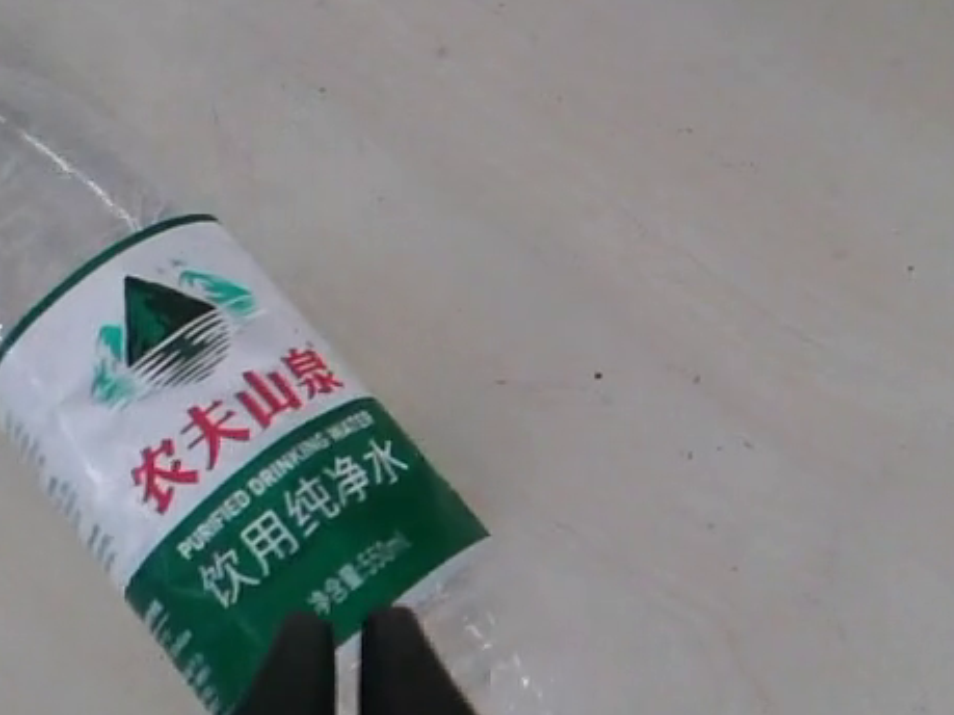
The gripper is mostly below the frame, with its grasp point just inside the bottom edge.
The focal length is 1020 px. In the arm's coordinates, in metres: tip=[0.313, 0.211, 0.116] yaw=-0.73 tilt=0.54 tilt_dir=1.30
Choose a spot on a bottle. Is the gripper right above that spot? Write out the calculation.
Bottle: pixel (219, 458)
Where the gripper would land: (466, 607)
Offset right in the picture ≈ -0.039 m
Offset up in the picture ≈ 0.029 m
Picture right, in the arm's axes = (cos(yaw), sin(yaw)) = (cos(-0.73), sin(-0.73)) = (0.745, -0.667)
Picture up, in the arm's axes = (-sin(yaw), cos(yaw)) = (0.667, 0.745)
Move = offset right · picture right + offset up · picture up = -0.039 · (0.745, -0.667) + 0.029 · (0.667, 0.745) = (-0.010, 0.048) m
Goal = tip + move = (0.313, 0.211) + (-0.010, 0.048) = (0.303, 0.259) m
Length of the move = √((-0.010)² + 0.048²) = 0.049 m
Lined up (within 0.02 m)? 0.049 ≥ 0.02, so no
